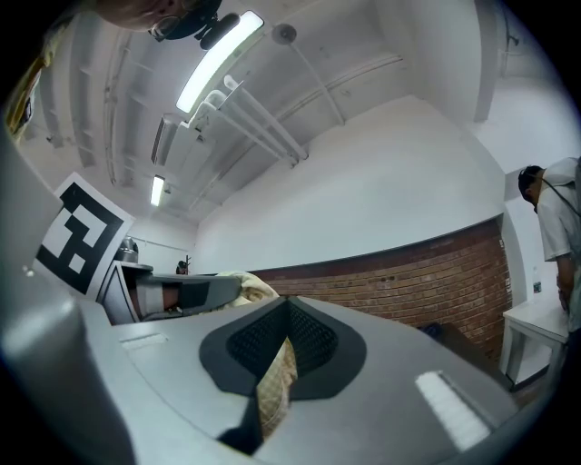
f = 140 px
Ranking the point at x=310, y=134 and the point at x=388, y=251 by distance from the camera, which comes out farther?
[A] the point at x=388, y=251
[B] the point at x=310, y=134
B
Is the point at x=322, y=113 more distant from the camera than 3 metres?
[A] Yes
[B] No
B
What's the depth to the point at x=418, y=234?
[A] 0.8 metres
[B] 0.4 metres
A
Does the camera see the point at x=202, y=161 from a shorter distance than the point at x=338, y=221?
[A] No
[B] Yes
A
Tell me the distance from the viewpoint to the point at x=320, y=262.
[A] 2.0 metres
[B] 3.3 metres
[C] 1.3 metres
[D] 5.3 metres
C
